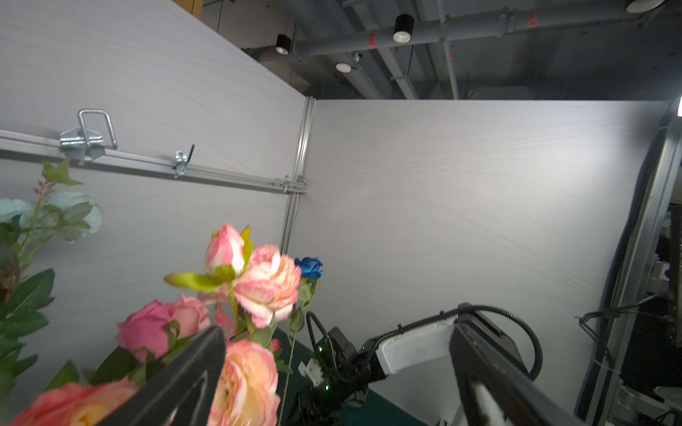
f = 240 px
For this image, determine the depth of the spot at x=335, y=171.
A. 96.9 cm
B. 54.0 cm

A

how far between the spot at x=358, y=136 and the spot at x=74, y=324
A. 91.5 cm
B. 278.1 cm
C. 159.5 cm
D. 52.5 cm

A

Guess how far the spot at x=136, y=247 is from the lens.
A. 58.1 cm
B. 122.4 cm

A

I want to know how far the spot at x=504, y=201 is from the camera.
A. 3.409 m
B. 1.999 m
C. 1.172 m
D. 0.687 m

D

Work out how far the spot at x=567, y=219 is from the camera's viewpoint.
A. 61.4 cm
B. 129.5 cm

A

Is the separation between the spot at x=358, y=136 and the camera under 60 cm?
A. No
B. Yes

A

